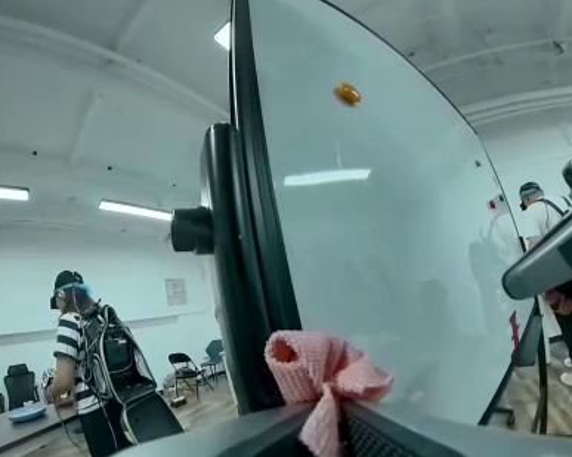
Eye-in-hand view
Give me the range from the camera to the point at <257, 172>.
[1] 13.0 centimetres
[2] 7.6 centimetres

[1]

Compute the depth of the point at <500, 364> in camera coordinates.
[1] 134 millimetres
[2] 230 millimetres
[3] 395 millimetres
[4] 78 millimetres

[2]

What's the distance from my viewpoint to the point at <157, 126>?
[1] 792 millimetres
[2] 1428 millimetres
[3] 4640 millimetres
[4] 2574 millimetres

[4]

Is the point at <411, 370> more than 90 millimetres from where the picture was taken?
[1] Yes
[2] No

[1]

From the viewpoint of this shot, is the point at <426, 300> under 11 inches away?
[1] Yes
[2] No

[1]

